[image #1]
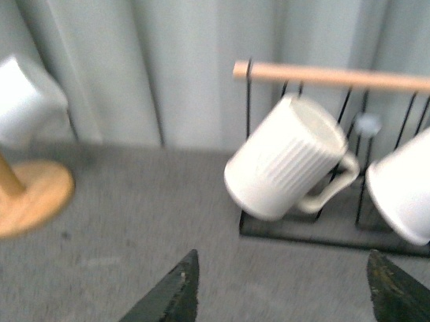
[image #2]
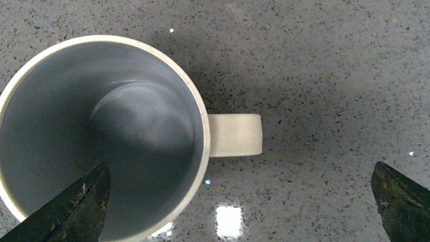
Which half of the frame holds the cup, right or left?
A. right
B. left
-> B
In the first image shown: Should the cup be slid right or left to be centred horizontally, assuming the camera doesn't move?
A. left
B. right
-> A
